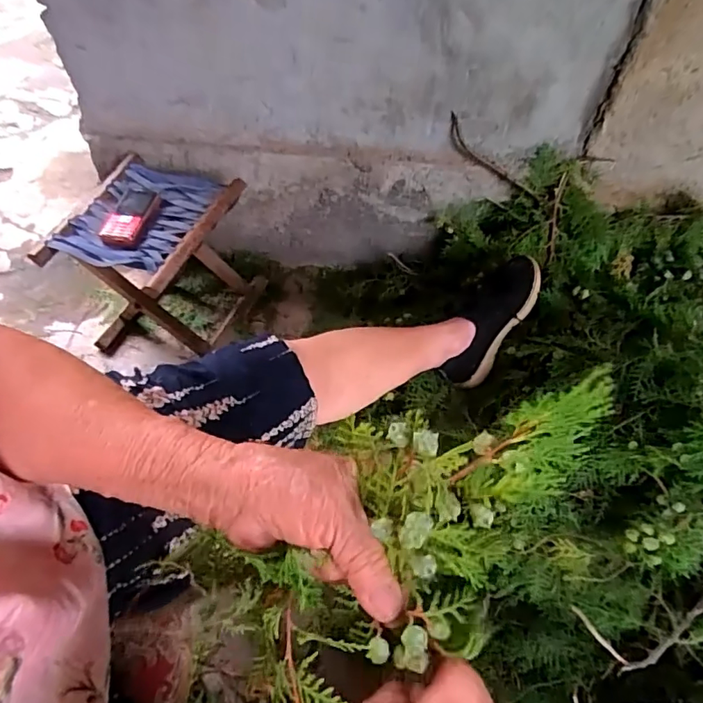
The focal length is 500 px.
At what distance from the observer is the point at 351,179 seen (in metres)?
0.89

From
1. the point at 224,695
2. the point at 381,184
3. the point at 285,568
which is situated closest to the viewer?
the point at 285,568

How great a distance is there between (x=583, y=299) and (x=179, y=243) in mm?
629

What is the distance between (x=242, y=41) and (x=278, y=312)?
44.9 centimetres

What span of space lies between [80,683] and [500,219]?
85.3 centimetres

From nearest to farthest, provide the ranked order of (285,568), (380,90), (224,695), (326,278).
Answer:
(285,568) → (224,695) → (380,90) → (326,278)

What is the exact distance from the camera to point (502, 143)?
840 millimetres

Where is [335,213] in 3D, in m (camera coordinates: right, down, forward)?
(-0.031, -0.264, 0.950)

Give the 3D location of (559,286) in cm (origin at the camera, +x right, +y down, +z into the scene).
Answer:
(33.4, -10.4, 79.7)

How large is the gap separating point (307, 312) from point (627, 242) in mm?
574

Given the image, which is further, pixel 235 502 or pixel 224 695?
pixel 224 695

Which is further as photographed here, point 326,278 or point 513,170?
point 326,278

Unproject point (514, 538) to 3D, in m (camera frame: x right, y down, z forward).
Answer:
(0.206, 0.237, 0.628)

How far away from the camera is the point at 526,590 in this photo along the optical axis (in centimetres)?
61.7

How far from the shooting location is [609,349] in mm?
694

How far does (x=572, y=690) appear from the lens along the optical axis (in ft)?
1.94

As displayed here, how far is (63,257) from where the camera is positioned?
3.398ft

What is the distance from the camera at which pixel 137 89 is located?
31.68 inches

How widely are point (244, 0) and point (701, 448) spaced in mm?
830

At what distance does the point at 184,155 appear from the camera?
2.893ft

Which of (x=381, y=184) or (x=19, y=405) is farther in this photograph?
(x=381, y=184)

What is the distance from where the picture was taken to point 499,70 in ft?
2.48

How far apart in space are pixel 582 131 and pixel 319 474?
2.599 ft
